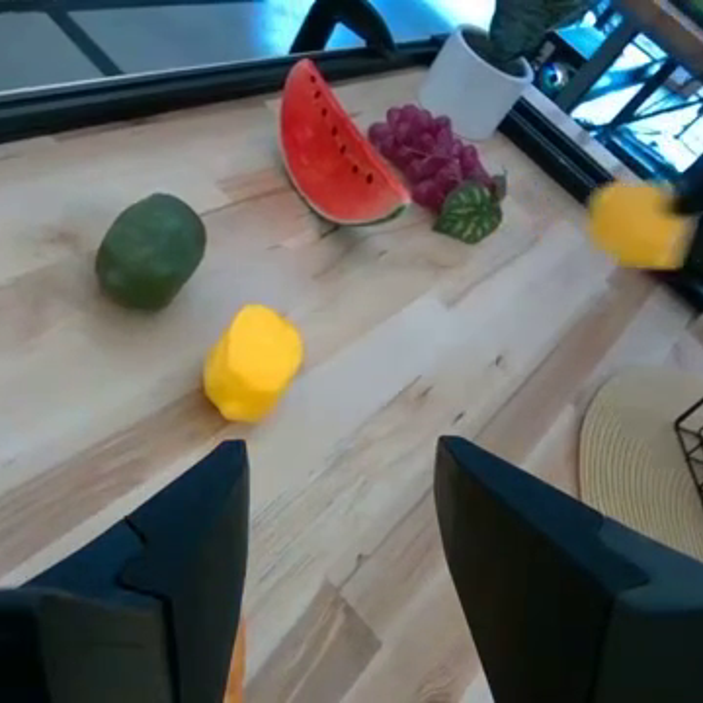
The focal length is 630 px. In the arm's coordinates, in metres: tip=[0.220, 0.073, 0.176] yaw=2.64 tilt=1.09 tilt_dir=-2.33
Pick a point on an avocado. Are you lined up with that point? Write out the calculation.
Avocado: at (149, 254)
Spot straight below the gripper: (100, 689)
Gap right in the picture ≈ -0.019 m, after correcting for the viewing angle (in raw pixels, the point is right of the landing spot)
Gap up in the picture ≈ 0.196 m
Picture right, in the arm's axes = (cos(yaw), sin(yaw)) = (cos(2.64), sin(2.64)) = (-0.877, 0.481)
Picture up, in the arm's axes = (-sin(yaw), cos(yaw)) = (-0.481, -0.877)
Move = gap right × picture right + gap up × picture up = -0.019 × (-0.877, 0.481) + 0.196 × (-0.481, -0.877) = (-0.078, -0.181) m
Target = tip + move = (0.220, 0.073) + (-0.078, -0.181) = (0.142, -0.108) m
Length of the move = √((-0.078)² + (-0.181)²) = 0.197 m
Lined up (within 0.02 m)? 0.197 ≥ 0.02, so no
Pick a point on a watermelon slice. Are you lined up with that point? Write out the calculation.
Watermelon slice: at (348, 186)
Spot straight below the gripper: (100, 689)
Gap right in the picture ≈ 0.108 m
Gap up in the picture ≈ 0.324 m
Picture right, in the arm's axes = (cos(yaw), sin(yaw)) = (cos(2.64), sin(2.64)) = (-0.877, 0.481)
Picture up, in the arm's axes = (-sin(yaw), cos(yaw)) = (-0.481, -0.877)
Move = gap right × picture right + gap up × picture up = 0.108 × (-0.877, 0.481) + 0.324 × (-0.481, -0.877) = (-0.251, -0.232) m
Target = tip + move = (0.220, 0.073) + (-0.251, -0.232) = (-0.031, -0.159) m
Length of the move = √((-0.251)² + (-0.232)²) = 0.342 m
Lined up (within 0.02 m)? 0.342 ≥ 0.02, so no
